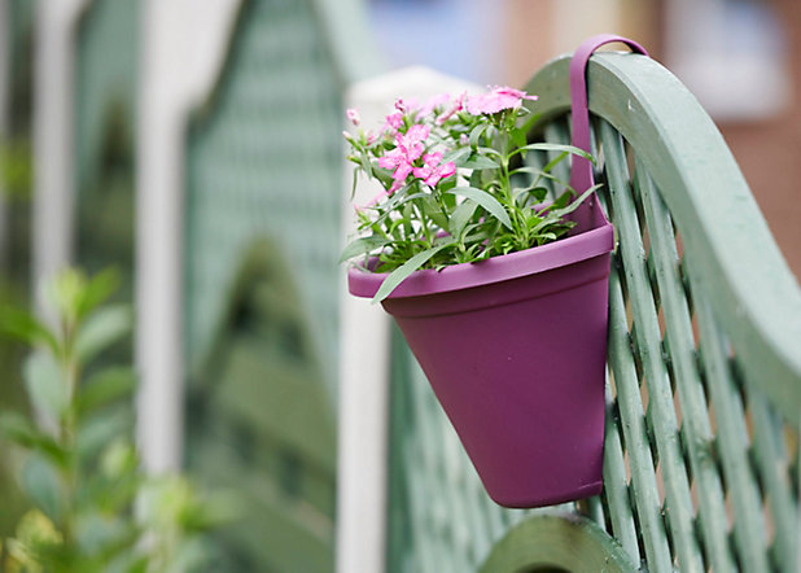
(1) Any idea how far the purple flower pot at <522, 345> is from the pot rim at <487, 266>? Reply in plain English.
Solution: The distance from the purple flower pot at <522, 345> to the pot rim at <487, 266> is 0.07 metres.
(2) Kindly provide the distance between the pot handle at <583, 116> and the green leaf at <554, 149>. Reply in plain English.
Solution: The direct distance between the pot handle at <583, 116> and the green leaf at <554, 149> works out to 0.05 metres.
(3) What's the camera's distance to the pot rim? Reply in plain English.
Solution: The camera depth at the pot rim is 1.19 metres.
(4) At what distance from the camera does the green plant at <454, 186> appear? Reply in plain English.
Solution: The depth of the green plant at <454, 186> is 1.26 metres.
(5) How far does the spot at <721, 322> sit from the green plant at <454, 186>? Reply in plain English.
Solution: distance from the green plant at <454, 186> to the spot at <721, 322> is roughly 0.27 metres
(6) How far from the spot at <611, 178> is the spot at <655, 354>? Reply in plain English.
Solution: Between the spot at <655, 354> and the spot at <611, 178>, the distance is 0.14 metres.
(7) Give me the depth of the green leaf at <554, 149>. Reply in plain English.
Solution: In camera coordinates, the green leaf at <554, 149> has a depth of 1.24 metres.
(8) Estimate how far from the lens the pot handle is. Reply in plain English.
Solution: From the viewpoint of this photo, the pot handle is 1.27 metres away.
